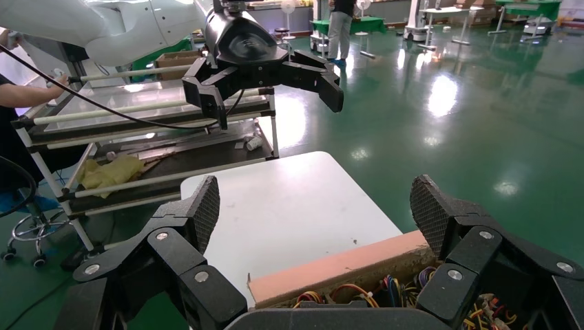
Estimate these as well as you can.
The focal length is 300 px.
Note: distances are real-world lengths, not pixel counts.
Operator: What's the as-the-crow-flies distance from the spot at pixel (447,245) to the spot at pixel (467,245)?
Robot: approximately 2.6 cm
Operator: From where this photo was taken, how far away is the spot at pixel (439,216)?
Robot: approximately 12.1 cm
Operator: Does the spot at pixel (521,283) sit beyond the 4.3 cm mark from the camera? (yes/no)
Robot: yes
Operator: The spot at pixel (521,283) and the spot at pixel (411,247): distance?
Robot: approximately 37.0 cm
